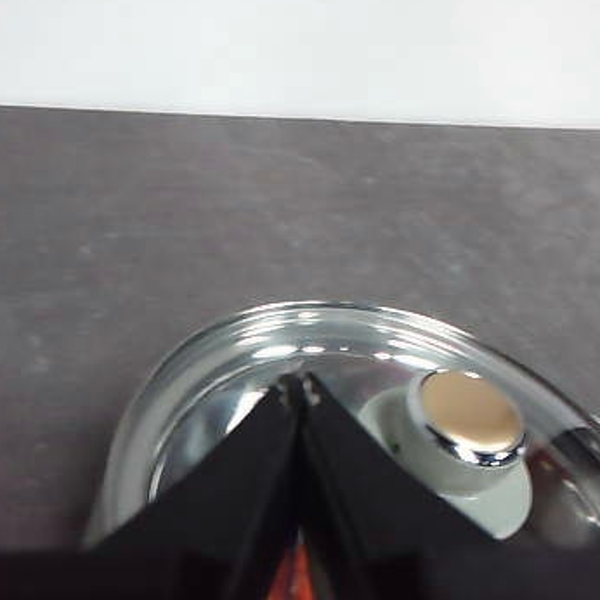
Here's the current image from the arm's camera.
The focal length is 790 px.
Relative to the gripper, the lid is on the right.
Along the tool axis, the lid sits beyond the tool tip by 11.1 centimeters.
